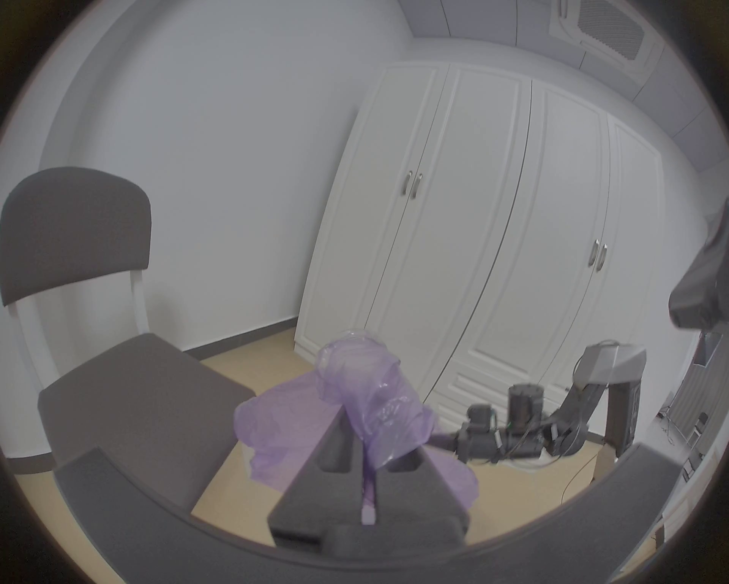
**Question:** The spot at pixel x=276, y=218 — depth, in millimeters?
**Answer:** 929 mm from the camera.

**Question:** The spot at pixel x=540, y=301 — depth, in millimeters?
**Answer:** 574 mm from the camera.

**Question:** The spot at pixel x=289, y=289 — depth, in millimeters?
**Answer:** 1230 mm from the camera.

**Question:** The spot at pixel x=289, y=315 — depth, in millimeters?
**Answer:** 1320 mm from the camera.

